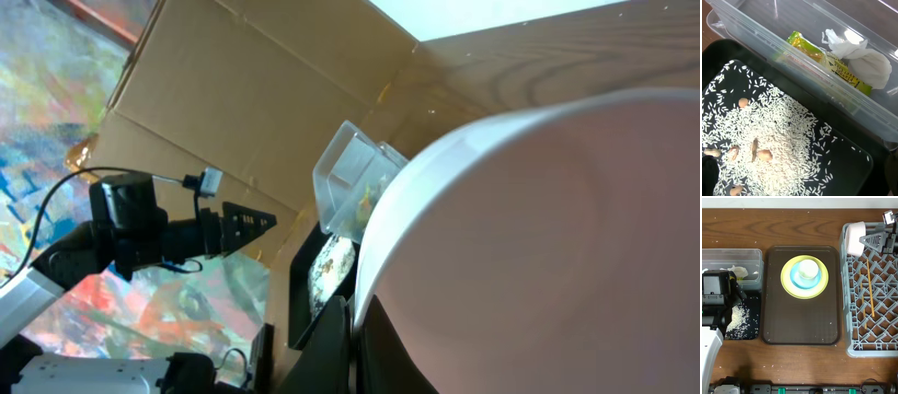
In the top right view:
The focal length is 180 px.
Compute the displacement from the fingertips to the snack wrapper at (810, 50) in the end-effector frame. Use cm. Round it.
right 1, up 3 and forward 18
